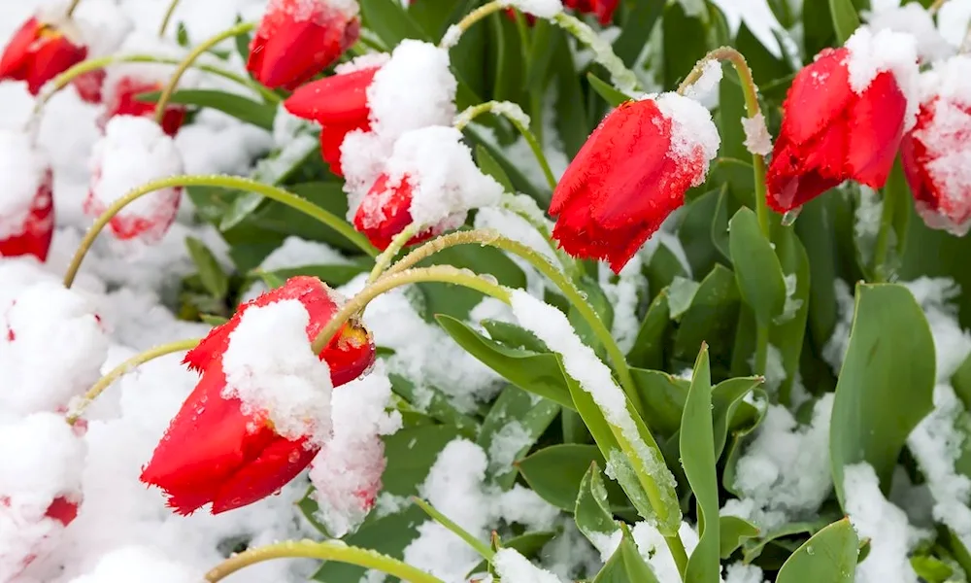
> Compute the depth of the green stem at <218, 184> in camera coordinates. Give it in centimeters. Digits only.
41.1
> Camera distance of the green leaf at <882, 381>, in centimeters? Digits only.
40.8
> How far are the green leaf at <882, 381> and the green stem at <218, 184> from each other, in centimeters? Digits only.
20.2
